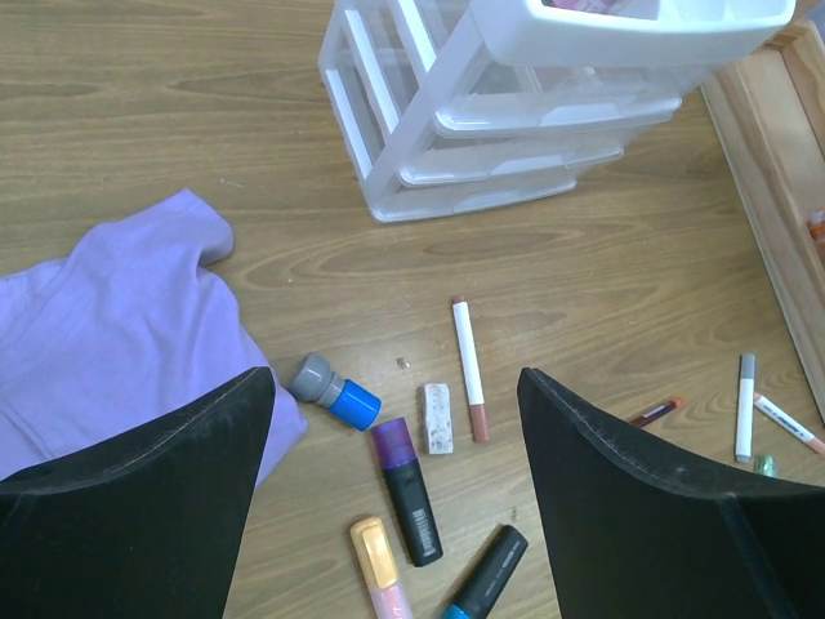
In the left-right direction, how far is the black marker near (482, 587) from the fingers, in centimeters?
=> Close to 5.5 cm to the right.
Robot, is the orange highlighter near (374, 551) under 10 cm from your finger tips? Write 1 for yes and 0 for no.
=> 0
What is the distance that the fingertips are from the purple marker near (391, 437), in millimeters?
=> About 233 mm from the purple marker near (391, 437).
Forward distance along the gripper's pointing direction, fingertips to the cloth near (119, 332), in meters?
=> 0.108 m more.
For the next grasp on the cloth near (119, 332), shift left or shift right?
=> Left, judging by the image.
